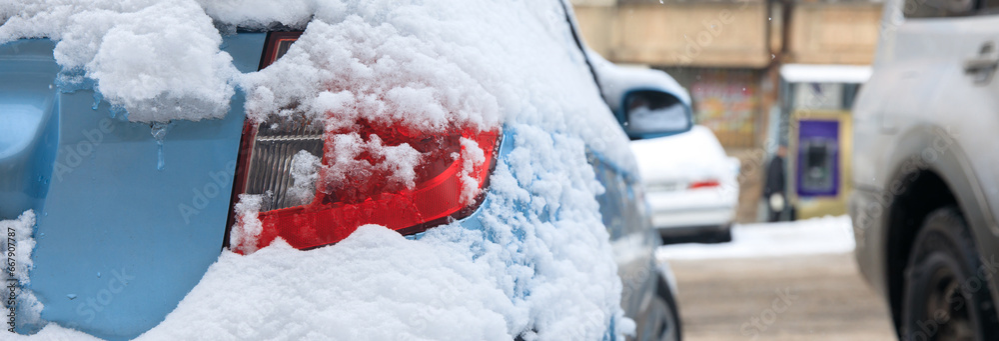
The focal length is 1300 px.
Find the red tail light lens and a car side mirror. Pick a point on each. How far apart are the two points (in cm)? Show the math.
Red tail light lens: at (359, 176), depth ≈ 200.1 cm
Car side mirror: at (643, 99), depth ≈ 258.2 cm
Offset in the image plane ≈ 52.6 cm
Depth offset = 258.2 - 200.1 = 58.1 cm
Distance = sqrt(offset in the image plane^2 + depth offset^2) = sqrt(52.6^2 + 58.1^2) = 78.4 cm
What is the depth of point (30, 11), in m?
2.03
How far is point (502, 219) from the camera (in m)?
2.03
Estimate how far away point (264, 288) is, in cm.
197.1
